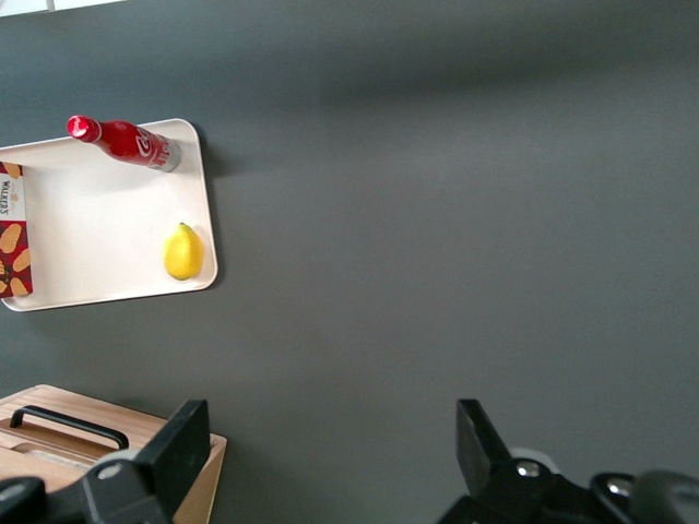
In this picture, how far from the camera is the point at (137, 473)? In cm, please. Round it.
about 10 cm
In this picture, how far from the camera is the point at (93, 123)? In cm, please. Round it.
about 49 cm
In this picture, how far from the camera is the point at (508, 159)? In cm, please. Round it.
about 61 cm
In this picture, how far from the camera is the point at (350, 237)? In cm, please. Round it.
about 64 cm
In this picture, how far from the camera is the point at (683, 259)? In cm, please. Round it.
about 60 cm
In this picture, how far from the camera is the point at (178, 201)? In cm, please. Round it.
about 66 cm
